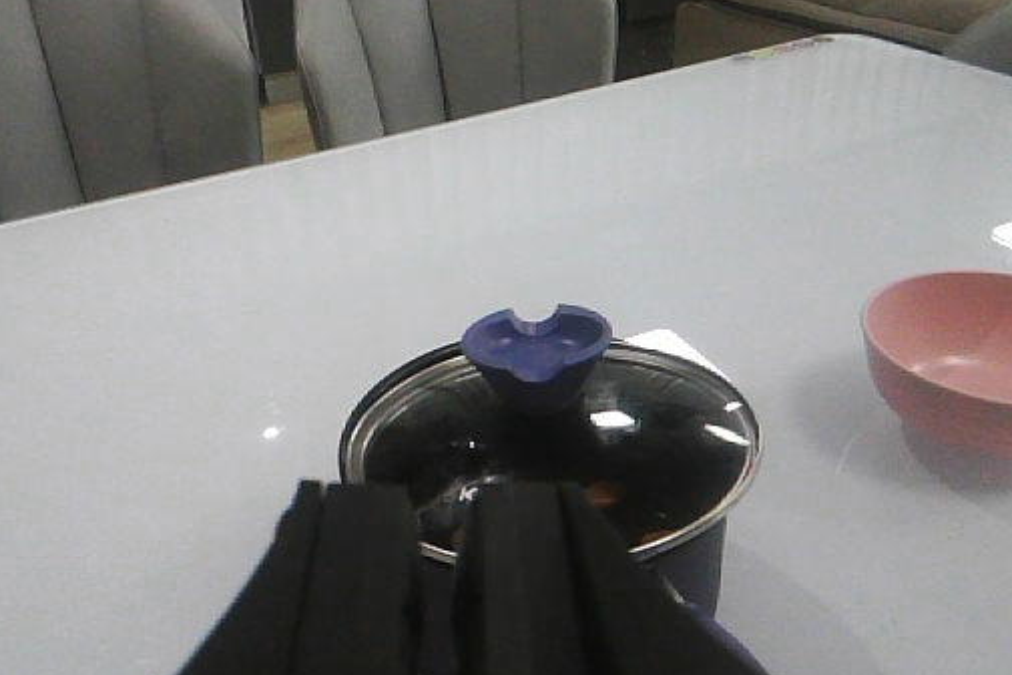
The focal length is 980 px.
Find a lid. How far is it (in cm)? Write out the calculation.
Location: (659, 438)
Opposite edges: (341, 454), (757, 446)
Span in pixels = sqrt((757 - 341)**2 + (454 - 446)**2) = 416 px
Actual span ~ 16.8 cm
Distance = focal length * actual span / span in pixels = 980 * 16.8 / 416 = 39.6 cm
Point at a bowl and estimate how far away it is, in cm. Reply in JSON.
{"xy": [970, 352], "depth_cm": 56.4}
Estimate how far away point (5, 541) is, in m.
0.522
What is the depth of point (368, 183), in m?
0.885
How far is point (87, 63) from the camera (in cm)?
126.0
